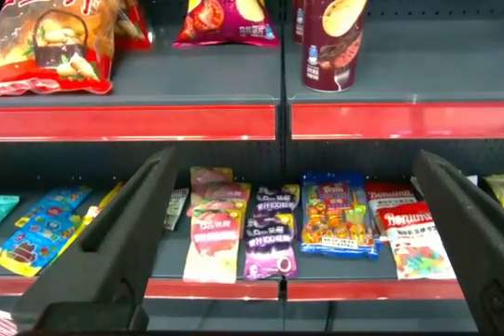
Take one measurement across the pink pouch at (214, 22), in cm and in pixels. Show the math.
Physical size ≈ 13.5 cm
Opposite edges: (184, 23), (270, 22)
Size in pixels = √((270 − 184)² + (23 − 22)²) = 86 px
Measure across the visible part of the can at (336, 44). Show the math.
Physical size ≈ 6.2 cm
Opposite edges: (302, 43), (359, 46)
Size in pixels = √((359 − 302)² + (46 − 43)²) = 57 px
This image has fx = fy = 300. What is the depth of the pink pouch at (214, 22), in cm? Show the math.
Depth = focal length × physical size / size in pixels = 300 × 13.5 / 86 = 47.1 cm
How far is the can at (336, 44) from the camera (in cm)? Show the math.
Depth = focal length × physical size / size in pixels = 300 × 6.2 / 57 = 32.6 cm
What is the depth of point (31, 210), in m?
0.762
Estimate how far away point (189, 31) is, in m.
0.465
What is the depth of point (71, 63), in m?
0.355
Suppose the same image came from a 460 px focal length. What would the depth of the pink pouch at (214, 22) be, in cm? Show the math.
Depth = focal length × physical size / size in pixels = 460 × 13.5 / 86 = 72.2 cm
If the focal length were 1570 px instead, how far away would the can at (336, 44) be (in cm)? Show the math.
Depth = focal length × physical size / size in pixels = 1570 × 6.2 / 57 = 170.8 cm
